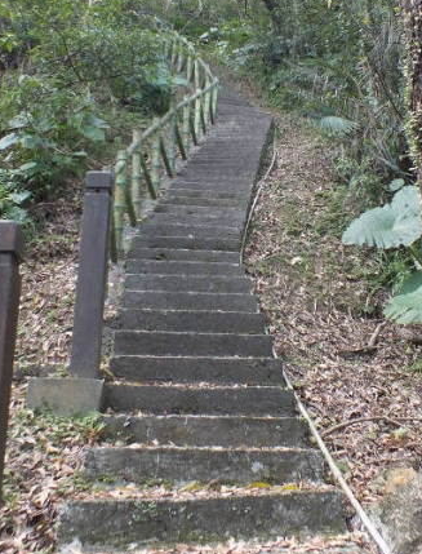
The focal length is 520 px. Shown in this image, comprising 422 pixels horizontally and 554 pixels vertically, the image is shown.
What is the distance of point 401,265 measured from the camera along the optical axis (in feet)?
18.4

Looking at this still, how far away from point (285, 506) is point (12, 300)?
5.92 ft

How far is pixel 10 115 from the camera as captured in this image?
7.02 metres

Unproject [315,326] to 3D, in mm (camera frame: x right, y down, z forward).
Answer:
(1035, 459, 5205)

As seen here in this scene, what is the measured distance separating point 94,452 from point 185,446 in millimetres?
541

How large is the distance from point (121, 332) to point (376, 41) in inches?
203

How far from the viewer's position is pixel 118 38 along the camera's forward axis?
7.84 metres

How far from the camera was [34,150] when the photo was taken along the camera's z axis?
6672 mm

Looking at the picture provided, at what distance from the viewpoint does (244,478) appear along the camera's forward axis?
3.15 meters

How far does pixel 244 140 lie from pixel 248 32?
7.53 metres

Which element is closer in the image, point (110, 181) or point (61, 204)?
point (110, 181)

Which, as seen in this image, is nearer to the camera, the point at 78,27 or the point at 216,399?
the point at 216,399

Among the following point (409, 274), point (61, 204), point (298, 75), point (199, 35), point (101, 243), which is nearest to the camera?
point (101, 243)

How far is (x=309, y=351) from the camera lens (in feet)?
15.8

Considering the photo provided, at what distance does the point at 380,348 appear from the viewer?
16.4 feet

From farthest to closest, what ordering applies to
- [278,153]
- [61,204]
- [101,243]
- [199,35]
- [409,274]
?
[199,35] > [278,153] > [61,204] > [409,274] > [101,243]

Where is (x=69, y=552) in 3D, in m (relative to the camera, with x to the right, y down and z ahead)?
(-0.64, 1.24, 2.68)

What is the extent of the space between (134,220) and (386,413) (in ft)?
10.8

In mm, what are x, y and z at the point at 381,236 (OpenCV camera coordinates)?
(1708, -408, 5114)

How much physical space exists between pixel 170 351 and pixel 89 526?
65.5 inches

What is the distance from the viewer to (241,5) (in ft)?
61.8

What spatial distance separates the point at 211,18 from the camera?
63.8ft

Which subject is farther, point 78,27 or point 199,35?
point 199,35
